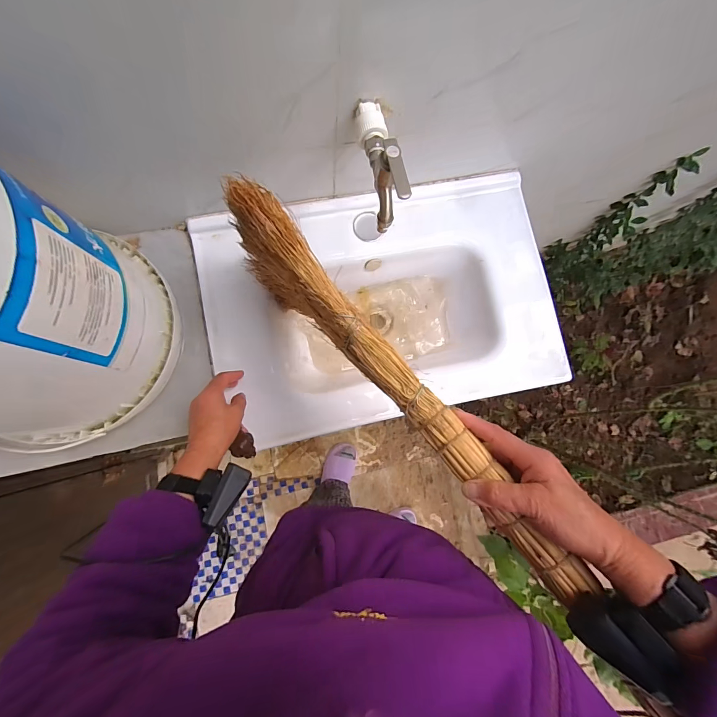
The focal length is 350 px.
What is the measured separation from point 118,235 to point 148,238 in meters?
0.047

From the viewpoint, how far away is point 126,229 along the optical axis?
0.559 metres

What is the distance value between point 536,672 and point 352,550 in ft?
0.658

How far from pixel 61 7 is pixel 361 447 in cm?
125.1

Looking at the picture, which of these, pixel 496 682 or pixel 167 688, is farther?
pixel 496 682

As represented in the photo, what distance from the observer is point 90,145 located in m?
0.481

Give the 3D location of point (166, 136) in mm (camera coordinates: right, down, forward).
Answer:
(-303, -351, 558)

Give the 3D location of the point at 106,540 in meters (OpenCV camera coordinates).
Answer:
(-0.242, 0.175, 0.339)

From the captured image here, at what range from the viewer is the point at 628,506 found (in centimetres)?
129.5

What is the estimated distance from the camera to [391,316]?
2.368ft

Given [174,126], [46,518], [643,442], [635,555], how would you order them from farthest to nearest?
[643,442] > [46,518] > [174,126] > [635,555]

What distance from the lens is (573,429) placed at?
4.559 ft

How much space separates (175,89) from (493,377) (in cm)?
71.1

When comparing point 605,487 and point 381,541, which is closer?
point 381,541

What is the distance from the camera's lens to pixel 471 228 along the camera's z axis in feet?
2.165

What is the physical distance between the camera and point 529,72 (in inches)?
31.96

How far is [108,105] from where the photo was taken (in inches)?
19.14

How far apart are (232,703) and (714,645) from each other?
1.015 ft

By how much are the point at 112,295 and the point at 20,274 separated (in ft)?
0.378

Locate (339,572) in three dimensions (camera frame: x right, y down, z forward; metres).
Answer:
(-0.019, 0.211, 0.348)

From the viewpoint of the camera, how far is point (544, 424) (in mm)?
1360

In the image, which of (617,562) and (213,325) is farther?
(213,325)

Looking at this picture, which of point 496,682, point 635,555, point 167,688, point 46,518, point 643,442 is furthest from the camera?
point 643,442
